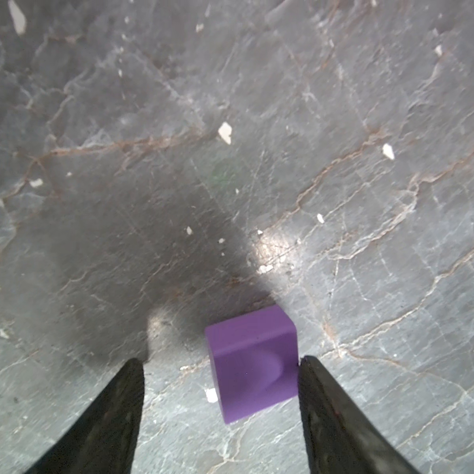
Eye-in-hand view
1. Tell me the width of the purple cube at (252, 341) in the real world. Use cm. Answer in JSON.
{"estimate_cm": 3.0}
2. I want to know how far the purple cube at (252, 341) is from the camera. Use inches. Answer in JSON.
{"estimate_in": 3.5}
